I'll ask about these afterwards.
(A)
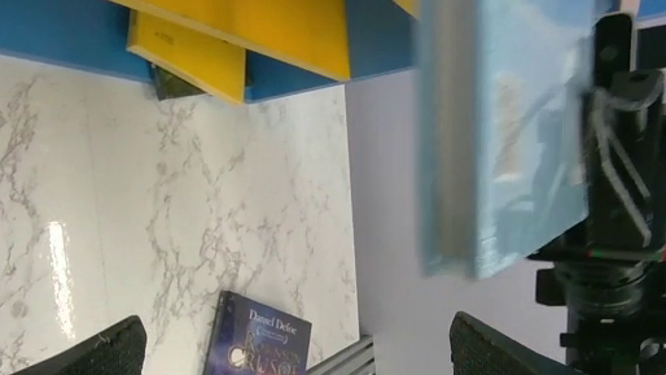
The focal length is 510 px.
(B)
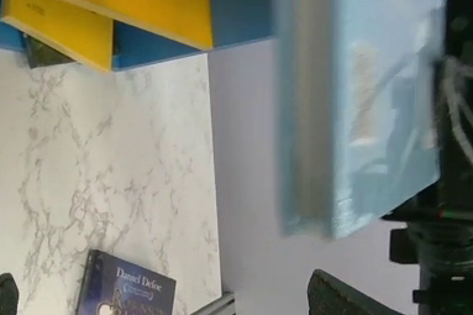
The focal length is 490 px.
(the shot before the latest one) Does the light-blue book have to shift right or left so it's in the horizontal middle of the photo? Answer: left
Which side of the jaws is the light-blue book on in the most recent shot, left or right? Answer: right
